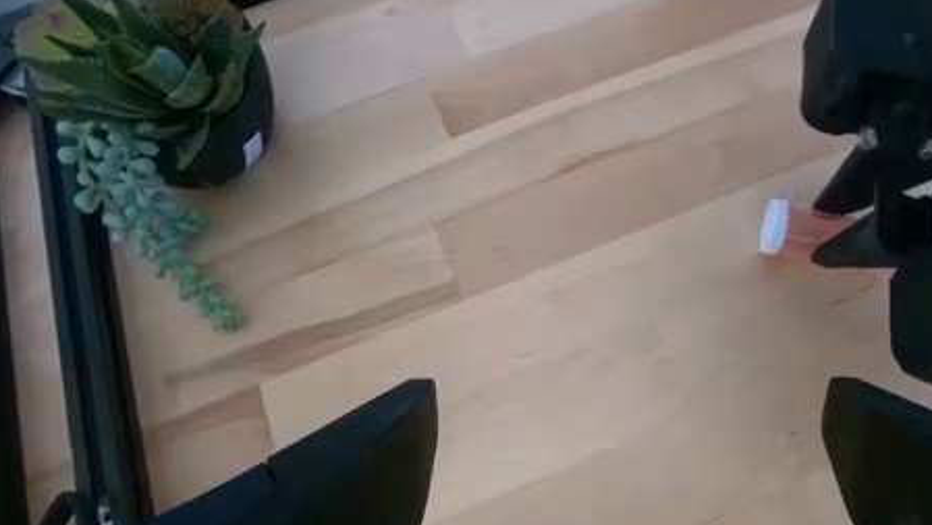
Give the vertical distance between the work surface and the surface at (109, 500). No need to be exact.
0.02 m
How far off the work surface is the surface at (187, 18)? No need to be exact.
0.09 m
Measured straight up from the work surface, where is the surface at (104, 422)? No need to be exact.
0.02 m
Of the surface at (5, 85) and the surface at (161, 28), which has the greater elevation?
the surface at (161, 28)
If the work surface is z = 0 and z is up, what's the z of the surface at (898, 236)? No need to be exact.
0.08 m
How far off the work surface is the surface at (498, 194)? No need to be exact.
0.00 m
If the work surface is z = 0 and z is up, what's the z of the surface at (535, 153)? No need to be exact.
0.00 m
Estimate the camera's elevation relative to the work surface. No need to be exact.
0.31 m
